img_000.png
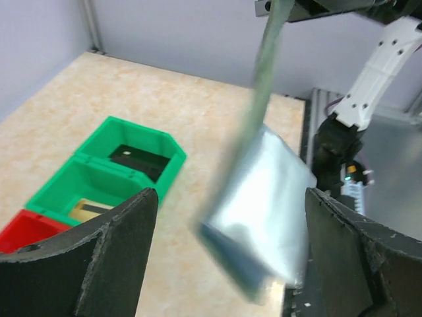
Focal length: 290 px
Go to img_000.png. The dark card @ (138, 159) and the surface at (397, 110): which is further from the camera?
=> the surface at (397, 110)
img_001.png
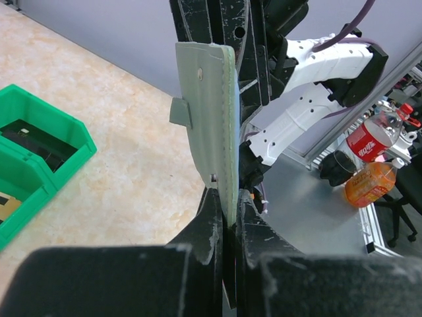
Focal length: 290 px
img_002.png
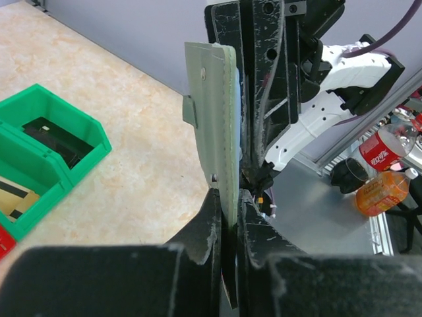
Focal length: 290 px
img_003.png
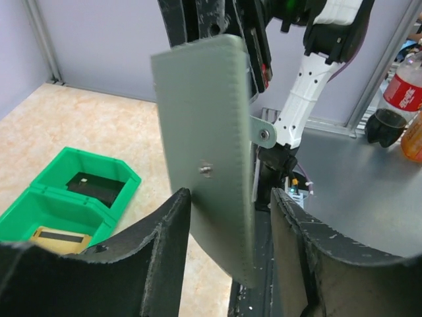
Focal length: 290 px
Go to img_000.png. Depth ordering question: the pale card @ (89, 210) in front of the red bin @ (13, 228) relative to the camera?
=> no
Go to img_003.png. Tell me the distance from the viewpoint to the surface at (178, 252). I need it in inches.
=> 4.4 in
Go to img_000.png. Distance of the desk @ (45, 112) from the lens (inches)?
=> 28.8 in
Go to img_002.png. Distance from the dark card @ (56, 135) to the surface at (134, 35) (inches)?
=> 17.4 in
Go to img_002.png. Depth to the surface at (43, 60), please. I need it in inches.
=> 28.4 in
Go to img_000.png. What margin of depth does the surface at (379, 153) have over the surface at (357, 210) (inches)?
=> 4.6 in
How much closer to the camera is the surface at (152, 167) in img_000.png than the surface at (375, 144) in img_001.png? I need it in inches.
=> 7.0 in
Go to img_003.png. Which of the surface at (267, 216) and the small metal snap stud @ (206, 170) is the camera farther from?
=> the surface at (267, 216)
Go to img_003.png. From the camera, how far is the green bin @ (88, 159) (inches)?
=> 26.1 in
